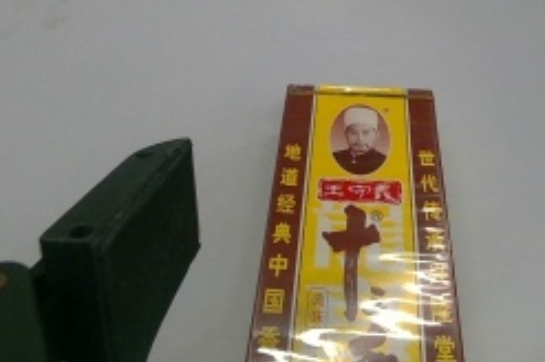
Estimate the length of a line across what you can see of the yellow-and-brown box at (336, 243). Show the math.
Actual size: about 5.6 cm
Opposite edges: (265, 243), (449, 243)
Apparent size = 449 - 265 = 184 px
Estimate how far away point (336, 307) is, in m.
0.135
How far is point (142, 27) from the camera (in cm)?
25.3
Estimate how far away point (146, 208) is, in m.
0.076
